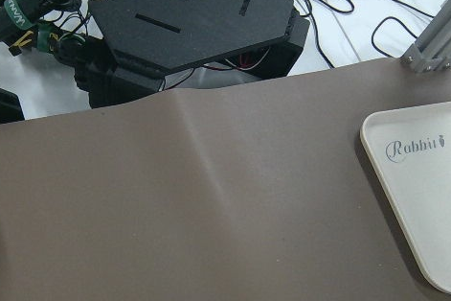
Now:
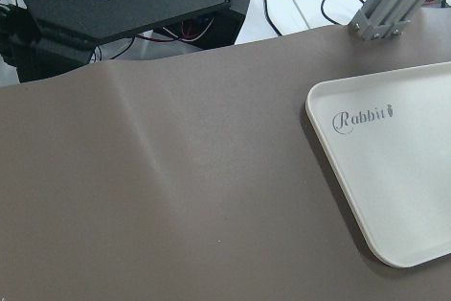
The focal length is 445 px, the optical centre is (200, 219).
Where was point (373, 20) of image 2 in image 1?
[427, 54]
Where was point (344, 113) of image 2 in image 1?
[397, 142]
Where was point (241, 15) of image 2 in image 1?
[299, 48]
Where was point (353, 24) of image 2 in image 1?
[406, 57]
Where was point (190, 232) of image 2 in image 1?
[250, 251]
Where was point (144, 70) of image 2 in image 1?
[208, 98]
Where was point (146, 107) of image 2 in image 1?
[211, 133]
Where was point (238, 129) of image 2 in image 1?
[296, 155]
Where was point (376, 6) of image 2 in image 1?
[430, 41]
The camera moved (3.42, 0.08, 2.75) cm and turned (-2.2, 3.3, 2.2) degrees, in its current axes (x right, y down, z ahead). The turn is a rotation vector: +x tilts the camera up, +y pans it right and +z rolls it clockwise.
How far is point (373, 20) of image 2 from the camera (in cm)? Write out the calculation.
In image 1: (427, 54)
Lens distortion: small
Corrected for the turn = (427, 54) rotated by (2.2, -3.3, -2.2) degrees = (392, 31)
Disparity in x = 392 − 373 = 19 px
Pixels from centre = 392 − 200 = 192 px
Depth = (focal length × move right − pixels from centre × move ahead) / disparity = (445 × 3.42 − 192 × 2.75) / 19 = (1521.9 − 528) / 19 = 993.9 / 19 = 52.3 cm
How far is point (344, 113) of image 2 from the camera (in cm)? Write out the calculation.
In image 1: (397, 142)
Lens distortion: small
Corrected for the turn = (397, 142) rotated by (2.2, -3.3, -2.2) degrees = (365, 119)
Disparity in x = 365 − 344 = 21 px
Pixels from centre = 365 − 200 = 165 px
Depth = (focal length × move right − pixels from centre × move ahead) / disparity = (445 × 3.42 − 165 × 2.75) / 21 = (1521.9 − 453.75) / 21 = 1068.15 / 21 = 50.9 cm
